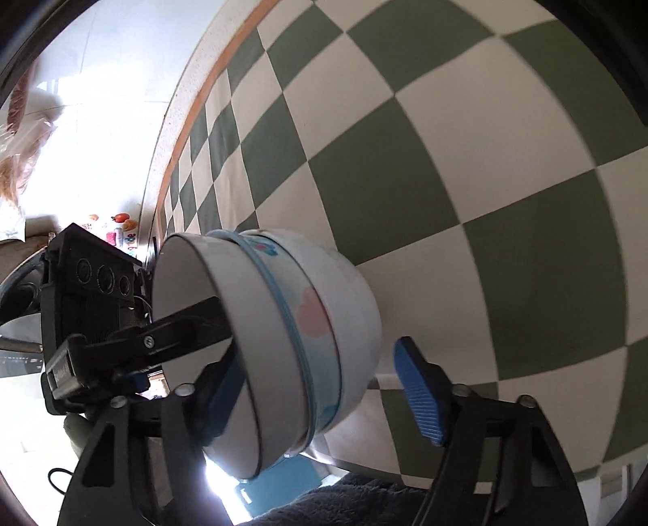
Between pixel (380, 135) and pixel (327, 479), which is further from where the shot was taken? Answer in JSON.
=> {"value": "pixel (327, 479)"}
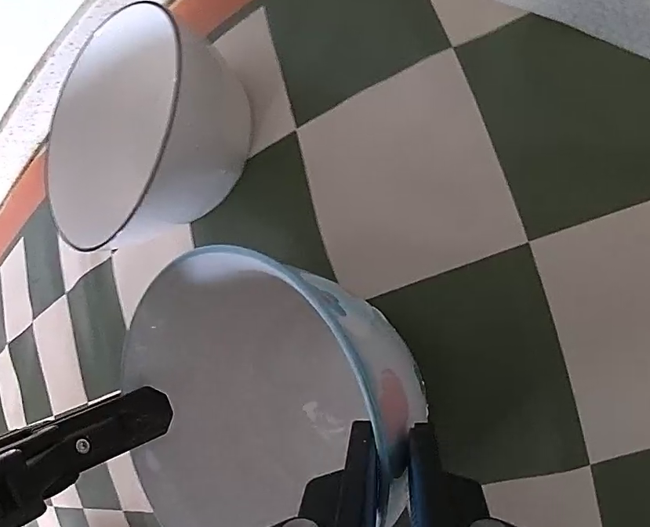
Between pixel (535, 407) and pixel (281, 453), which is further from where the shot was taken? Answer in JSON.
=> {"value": "pixel (281, 453)"}
